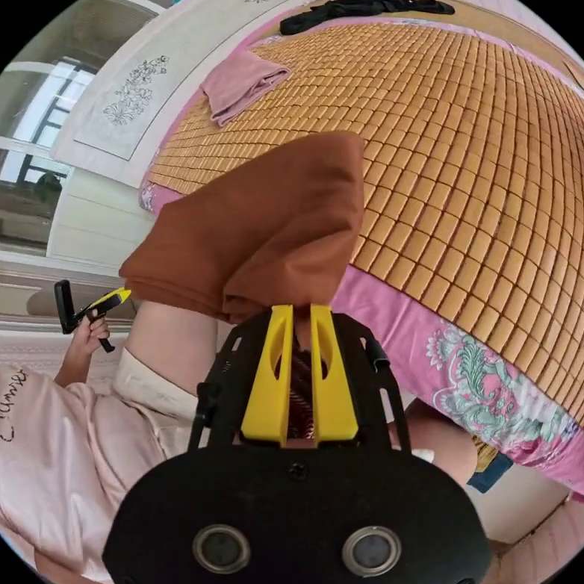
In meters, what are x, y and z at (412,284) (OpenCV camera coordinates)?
(0.133, -0.010, 0.208)

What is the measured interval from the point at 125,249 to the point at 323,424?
1.356 m

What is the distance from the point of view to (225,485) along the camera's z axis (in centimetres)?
3.7

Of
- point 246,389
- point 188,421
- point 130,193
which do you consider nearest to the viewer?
point 246,389

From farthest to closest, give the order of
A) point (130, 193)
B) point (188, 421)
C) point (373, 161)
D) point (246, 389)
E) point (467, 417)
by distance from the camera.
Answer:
1. point (130, 193)
2. point (188, 421)
3. point (373, 161)
4. point (467, 417)
5. point (246, 389)

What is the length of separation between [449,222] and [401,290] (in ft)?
0.334

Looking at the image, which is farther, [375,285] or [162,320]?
[162,320]

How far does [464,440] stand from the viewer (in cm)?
16.5

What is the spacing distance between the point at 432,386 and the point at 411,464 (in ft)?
0.684

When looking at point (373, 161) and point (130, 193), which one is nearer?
point (373, 161)

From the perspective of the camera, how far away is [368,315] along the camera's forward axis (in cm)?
23.1

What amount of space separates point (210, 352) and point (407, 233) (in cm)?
38.1

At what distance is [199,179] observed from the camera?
449mm

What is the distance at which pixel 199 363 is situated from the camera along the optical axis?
36.2 centimetres

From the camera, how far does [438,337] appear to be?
0.615ft

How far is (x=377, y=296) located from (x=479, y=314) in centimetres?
12.0

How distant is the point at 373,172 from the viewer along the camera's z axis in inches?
9.78

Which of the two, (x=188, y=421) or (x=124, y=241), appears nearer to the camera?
(x=188, y=421)

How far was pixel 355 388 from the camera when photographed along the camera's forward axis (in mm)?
68

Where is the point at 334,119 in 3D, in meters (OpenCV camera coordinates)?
(0.070, -0.300, 0.289)

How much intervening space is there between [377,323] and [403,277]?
0.199 feet

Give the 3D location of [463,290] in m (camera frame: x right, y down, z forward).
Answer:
(0.185, -0.005, 0.180)

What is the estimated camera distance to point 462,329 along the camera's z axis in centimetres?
17.6
